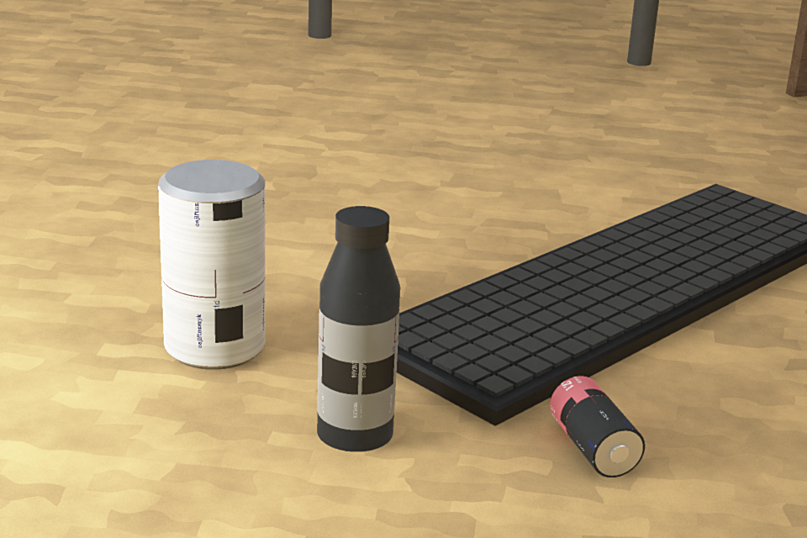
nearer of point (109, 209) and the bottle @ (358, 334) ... The bottle @ (358, 334)
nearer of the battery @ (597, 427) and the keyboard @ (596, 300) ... The battery
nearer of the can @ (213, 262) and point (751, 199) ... The can @ (213, 262)
